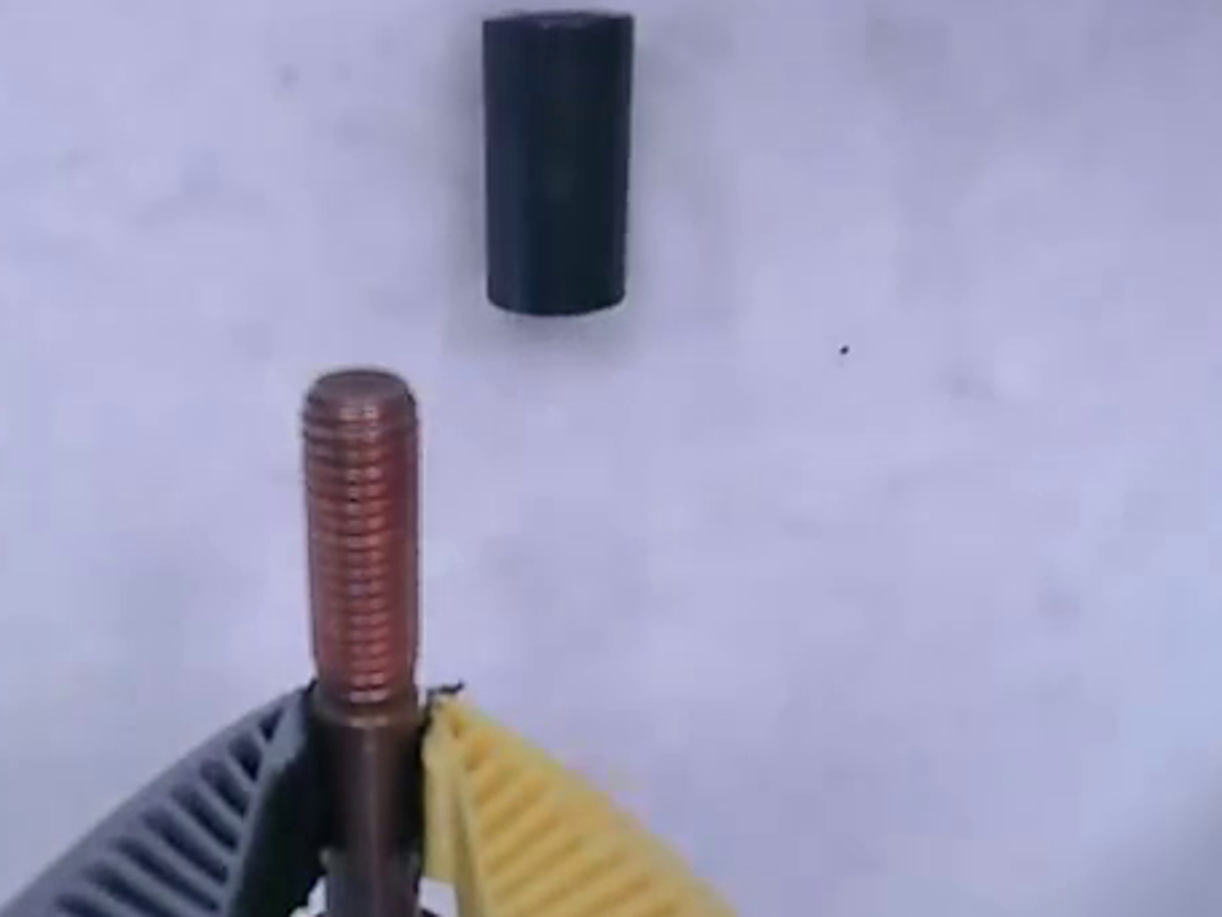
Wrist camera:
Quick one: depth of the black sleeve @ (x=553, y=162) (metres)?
About 0.145 m.
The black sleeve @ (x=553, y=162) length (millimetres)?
About 35 mm.
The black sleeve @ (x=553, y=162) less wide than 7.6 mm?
Nope.
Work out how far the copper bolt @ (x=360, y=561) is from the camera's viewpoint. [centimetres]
About 10.5 cm.
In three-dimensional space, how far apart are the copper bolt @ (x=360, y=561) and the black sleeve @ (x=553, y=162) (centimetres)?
About 6.5 cm.
